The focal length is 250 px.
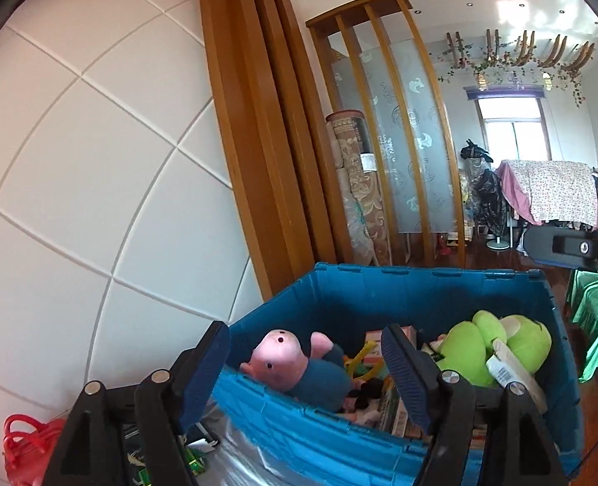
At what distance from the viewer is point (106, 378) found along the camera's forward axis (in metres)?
0.46

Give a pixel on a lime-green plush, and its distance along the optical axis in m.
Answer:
[465,351], 0.217 m

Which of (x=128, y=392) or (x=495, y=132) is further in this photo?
(x=495, y=132)

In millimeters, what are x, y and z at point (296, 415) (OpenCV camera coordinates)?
(-3, 184, 228)

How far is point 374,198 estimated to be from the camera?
1.22 m

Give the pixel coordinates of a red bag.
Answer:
(26, 450)

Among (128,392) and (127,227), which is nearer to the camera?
(128,392)

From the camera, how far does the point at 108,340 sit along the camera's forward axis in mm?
493

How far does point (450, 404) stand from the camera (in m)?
0.06

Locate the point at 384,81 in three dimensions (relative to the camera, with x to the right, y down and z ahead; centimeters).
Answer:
(48.7, -94.5, 119.8)

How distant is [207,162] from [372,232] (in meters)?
0.84

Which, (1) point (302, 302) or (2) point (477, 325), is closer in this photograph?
(2) point (477, 325)

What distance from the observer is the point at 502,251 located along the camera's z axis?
256.4cm

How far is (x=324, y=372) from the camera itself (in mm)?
340

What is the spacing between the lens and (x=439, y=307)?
47.4 centimetres

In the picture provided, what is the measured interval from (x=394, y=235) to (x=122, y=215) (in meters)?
1.40

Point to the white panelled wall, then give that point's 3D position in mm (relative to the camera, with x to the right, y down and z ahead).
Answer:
(98, 186), at (-521, -158, 495)

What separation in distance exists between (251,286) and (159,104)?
2.298ft

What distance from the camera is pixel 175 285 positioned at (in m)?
0.67

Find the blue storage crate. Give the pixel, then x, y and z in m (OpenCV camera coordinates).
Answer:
(407,285), at (0.237, 0.090, 0.514)

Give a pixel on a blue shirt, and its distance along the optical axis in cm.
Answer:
(325, 384), 32.8 cm

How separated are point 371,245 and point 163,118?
1022 millimetres
